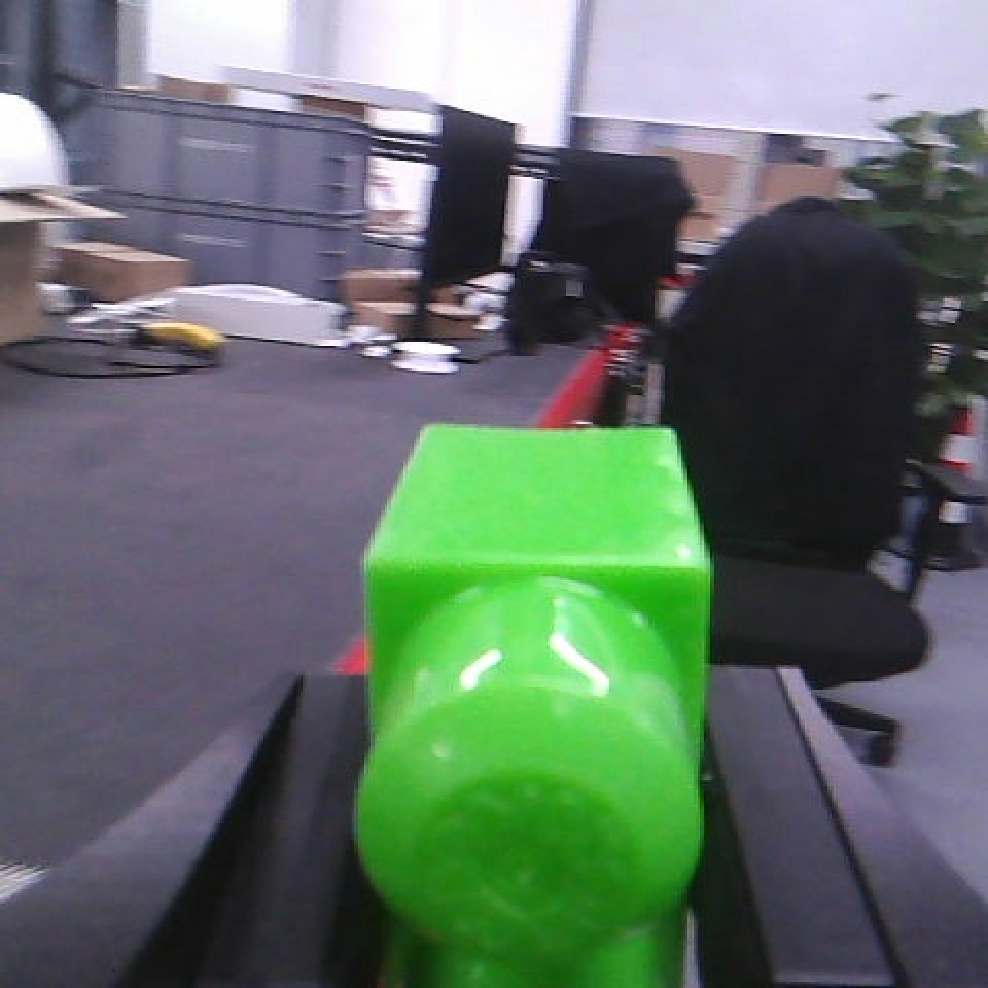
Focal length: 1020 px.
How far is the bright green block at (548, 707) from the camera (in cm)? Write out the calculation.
True size ~ 3.0 cm
Edge pixels: (370, 702), (705, 713)
Size in pixels = sqrt((705 - 370)**2 + (713 - 702)**2) = 335 px
Depth = focal length * true size / size in pixels = 1020 * 3.0 / 335 = 9.1 cm
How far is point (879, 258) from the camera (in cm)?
203.6
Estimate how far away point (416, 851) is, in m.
0.082
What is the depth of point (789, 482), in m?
2.065
